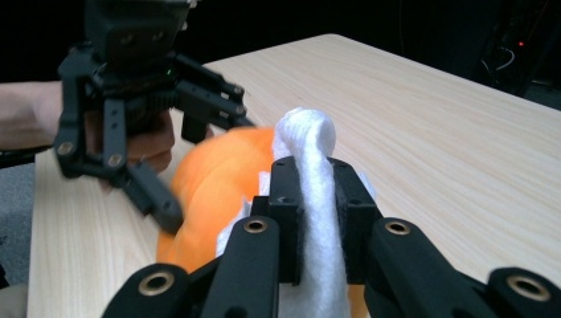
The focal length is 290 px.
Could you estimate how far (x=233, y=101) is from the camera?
0.21 meters

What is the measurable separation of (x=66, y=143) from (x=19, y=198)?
1537mm

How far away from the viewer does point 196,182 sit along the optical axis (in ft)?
0.40

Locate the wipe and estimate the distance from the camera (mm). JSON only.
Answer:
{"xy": [315, 199], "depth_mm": 87}

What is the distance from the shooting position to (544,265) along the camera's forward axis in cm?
21.5

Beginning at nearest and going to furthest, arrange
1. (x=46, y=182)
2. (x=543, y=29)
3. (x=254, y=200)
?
(x=254, y=200), (x=46, y=182), (x=543, y=29)

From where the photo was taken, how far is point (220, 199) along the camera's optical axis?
0.346 ft

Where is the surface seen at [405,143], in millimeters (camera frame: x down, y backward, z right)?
(-18, -339, 148)

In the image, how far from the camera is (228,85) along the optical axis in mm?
208

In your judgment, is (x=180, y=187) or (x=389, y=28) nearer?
(x=180, y=187)

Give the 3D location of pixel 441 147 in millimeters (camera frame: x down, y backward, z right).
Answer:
(-13, -332, 187)

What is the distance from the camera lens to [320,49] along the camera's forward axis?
605mm

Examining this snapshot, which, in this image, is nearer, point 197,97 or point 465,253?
point 197,97

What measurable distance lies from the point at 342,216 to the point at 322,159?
23 mm

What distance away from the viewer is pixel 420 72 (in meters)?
0.50

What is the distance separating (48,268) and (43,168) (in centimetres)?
15.3

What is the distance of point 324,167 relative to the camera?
3.72 inches

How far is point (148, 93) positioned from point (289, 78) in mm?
344

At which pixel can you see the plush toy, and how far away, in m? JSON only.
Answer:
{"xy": [212, 184], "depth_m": 0.112}
